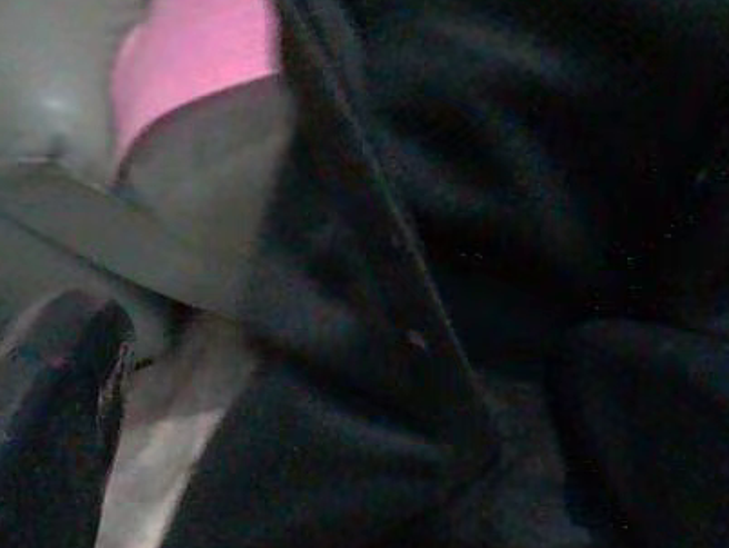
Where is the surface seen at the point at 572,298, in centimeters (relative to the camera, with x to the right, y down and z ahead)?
(2.8, 0.3, 10.2)

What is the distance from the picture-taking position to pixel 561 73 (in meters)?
0.093

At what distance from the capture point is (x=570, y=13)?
0.092 metres

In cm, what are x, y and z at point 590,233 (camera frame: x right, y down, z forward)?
(2.9, -0.5, 9.9)

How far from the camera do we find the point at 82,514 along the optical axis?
81 millimetres

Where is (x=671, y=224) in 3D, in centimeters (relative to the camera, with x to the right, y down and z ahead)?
(4.0, -0.6, 9.8)

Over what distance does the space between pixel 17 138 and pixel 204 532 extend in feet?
2.547

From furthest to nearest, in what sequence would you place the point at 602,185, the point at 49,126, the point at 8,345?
the point at 49,126, the point at 602,185, the point at 8,345

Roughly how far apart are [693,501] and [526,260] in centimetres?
3.6

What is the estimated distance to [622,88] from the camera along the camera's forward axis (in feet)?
0.307

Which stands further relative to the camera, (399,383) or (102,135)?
(102,135)

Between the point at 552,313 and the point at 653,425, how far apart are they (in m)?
0.022

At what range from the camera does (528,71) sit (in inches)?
3.63

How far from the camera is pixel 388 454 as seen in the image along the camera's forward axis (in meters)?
0.088

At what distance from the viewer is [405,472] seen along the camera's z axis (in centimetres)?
8.9

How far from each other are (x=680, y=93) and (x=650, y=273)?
0.023 metres

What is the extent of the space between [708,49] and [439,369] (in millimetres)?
50

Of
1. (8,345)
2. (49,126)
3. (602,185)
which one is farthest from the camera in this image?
(49,126)

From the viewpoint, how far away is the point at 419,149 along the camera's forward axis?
0.096 meters

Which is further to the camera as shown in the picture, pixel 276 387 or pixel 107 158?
pixel 107 158

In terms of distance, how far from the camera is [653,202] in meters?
0.098

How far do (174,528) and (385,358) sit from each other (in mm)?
33

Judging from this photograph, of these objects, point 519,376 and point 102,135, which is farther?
point 102,135
